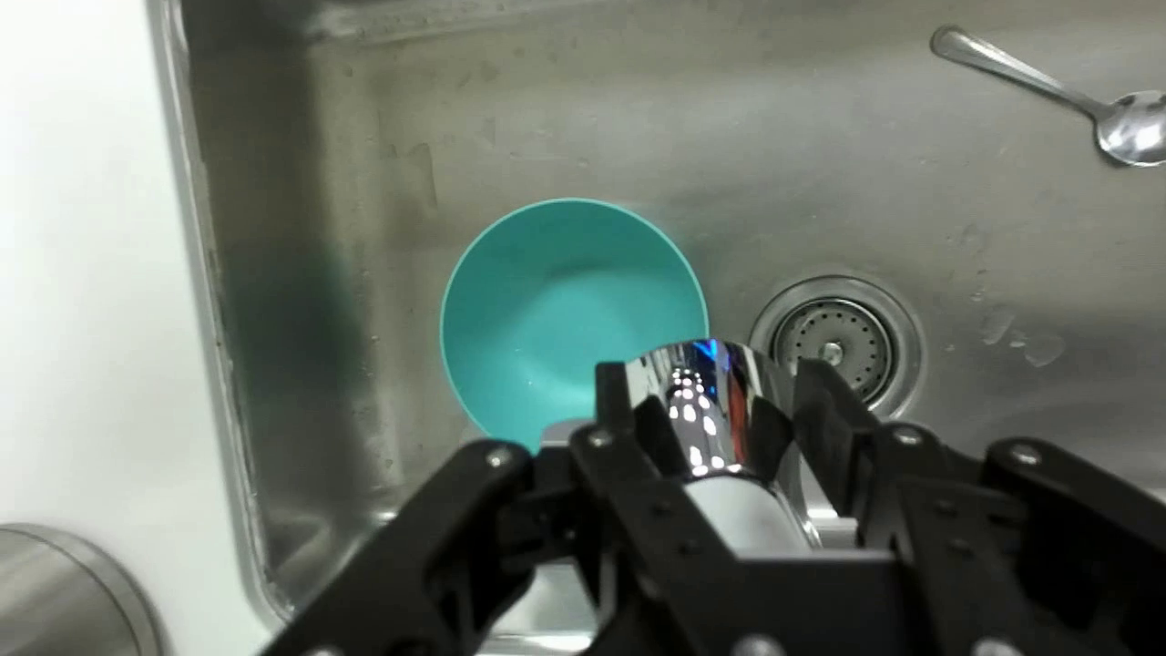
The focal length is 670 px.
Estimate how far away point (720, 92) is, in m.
0.44
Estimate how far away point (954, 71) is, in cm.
41.8
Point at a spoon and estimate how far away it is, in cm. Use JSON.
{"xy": [1127, 119], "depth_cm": 40.5}
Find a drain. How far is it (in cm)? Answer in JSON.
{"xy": [835, 322], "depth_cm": 45.8}
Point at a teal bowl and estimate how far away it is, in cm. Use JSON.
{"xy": [572, 290], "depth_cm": 47.0}
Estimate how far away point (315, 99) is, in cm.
46.6
